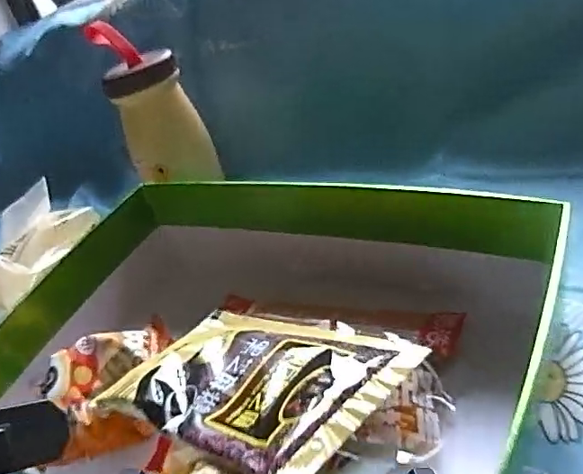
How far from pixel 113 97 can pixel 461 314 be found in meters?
0.31

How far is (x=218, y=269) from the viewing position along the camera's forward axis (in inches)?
14.42

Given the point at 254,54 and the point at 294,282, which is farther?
the point at 254,54

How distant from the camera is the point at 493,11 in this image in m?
0.41

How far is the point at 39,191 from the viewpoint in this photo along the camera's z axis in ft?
1.31

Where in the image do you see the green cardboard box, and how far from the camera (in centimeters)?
(347,204), 29.4 centimeters

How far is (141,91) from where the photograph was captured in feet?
1.34

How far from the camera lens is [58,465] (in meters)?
0.27

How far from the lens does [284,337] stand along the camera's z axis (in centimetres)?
23.3

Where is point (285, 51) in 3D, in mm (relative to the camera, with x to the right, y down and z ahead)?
(-5, -169, 486)

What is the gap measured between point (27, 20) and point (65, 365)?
1337mm

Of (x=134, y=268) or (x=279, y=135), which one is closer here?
(x=134, y=268)

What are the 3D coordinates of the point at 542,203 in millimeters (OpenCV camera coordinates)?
(112, -19, 233)

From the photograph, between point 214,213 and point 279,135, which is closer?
point 214,213

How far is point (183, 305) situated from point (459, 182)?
0.694 ft

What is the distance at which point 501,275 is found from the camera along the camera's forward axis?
0.26 metres

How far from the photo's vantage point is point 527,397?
0.15 meters

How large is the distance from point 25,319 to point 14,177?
44.6 centimetres
